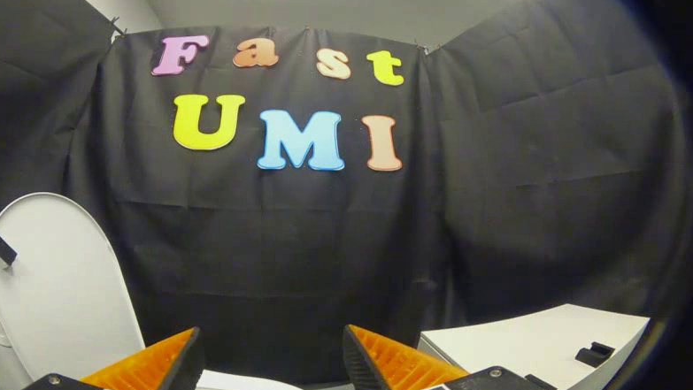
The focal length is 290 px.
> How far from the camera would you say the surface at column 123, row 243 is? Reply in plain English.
Depth: 85.8 cm.
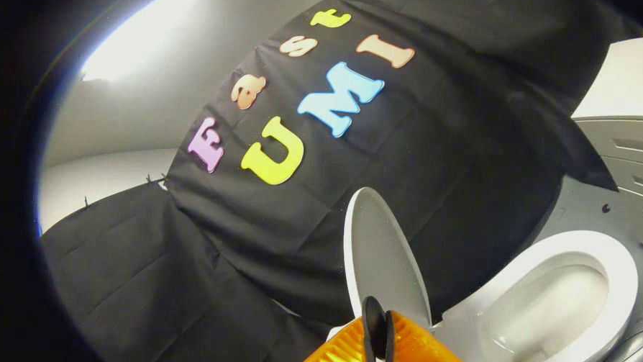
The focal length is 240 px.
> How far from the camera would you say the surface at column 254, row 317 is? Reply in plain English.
Depth: 94.1 cm.
